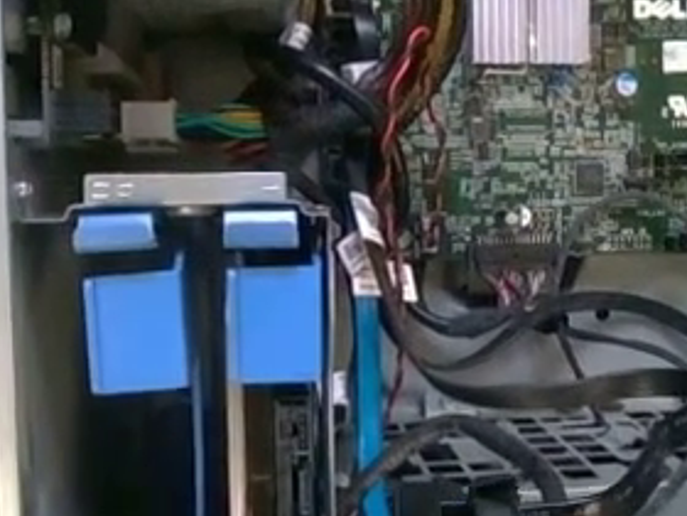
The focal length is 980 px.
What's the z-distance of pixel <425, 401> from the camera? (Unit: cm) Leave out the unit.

36.7

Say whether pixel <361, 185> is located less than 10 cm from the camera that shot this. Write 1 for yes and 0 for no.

0

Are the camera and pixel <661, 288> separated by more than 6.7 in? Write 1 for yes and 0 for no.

1

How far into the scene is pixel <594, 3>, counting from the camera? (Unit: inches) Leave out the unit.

14.0

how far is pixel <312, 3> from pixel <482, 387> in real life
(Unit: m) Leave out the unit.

0.157

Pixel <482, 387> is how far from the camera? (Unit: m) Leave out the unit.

0.375

